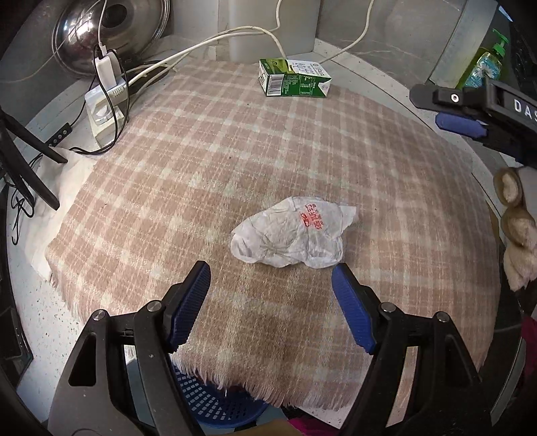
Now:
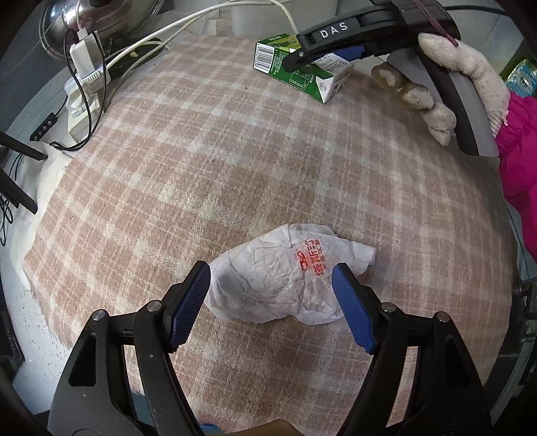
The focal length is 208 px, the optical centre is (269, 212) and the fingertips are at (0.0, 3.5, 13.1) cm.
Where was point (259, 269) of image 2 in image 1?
[274, 227]
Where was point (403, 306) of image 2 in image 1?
[389, 256]
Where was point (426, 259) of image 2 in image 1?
[403, 221]
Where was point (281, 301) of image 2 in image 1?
[292, 250]
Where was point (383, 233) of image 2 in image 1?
[364, 204]
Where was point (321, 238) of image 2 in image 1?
[316, 203]
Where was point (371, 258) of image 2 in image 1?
[355, 214]
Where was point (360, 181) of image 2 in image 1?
[341, 168]
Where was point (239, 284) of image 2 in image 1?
[260, 239]
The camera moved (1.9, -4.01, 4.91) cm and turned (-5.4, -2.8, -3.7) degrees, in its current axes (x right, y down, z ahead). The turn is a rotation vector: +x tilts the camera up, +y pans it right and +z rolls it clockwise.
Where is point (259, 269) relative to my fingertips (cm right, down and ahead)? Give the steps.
Same point in image 1: (274, 227)
Lens distortion: small
Without the rotation = (274, 227) rotated by (5.4, 2.8, 3.7) degrees = (284, 208)
Disparity in y = 208 - 269 = -61 px
Pixels from centre = 208 - 212 = -4 px
Depth = (focal length * move down - pixels from centre * move ahead) / disparity = (208 * (-4.01) - (-4) * 4.91) / (-61) = (-834.08 - (-19.64)) / (-61) = -814.44 / (-61) = 13.4 cm
Right of the camera = (x - centre x) * depth / focal length = (259 - 269) * 13.4 / 208 = -0.6 cm
Down from the camera = (y - centre y) * depth / focal length = (269 - 212) * 13.4 / 208 = 3.7 cm
From the fingertips = (right, down, depth) - fingertips = (-0.6, 3.7, 13.4) - (0.0, 3.5, 13.1) = (-0.6, 0.2, 0.3) cm
Between the fingers? yes
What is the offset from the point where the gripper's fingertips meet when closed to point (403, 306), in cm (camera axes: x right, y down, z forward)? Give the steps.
Same point in image 1: (389, 256)
Lens distortion: too large to triangulate
Estimated depth: about 12.9 cm
Right of the camera: about 10.8 cm
Down from the camera: about 7.6 cm
From the fingertips = (right, down, depth) - fingertips = (10.8, 7.6, 12.9) - (0.0, 3.5, 13.1) = (10.8, 4.1, -0.2) cm
Between the fingers? no
